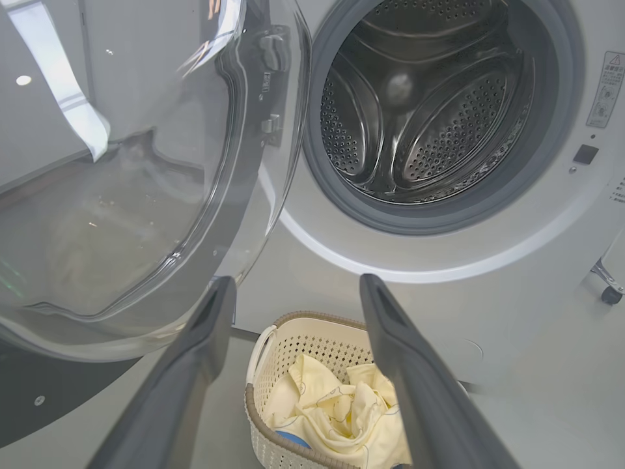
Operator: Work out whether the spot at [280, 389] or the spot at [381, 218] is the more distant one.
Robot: The spot at [280, 389]
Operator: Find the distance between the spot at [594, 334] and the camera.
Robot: Approx. 0.826 m
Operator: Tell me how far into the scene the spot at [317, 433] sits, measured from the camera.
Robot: Approx. 0.400 m
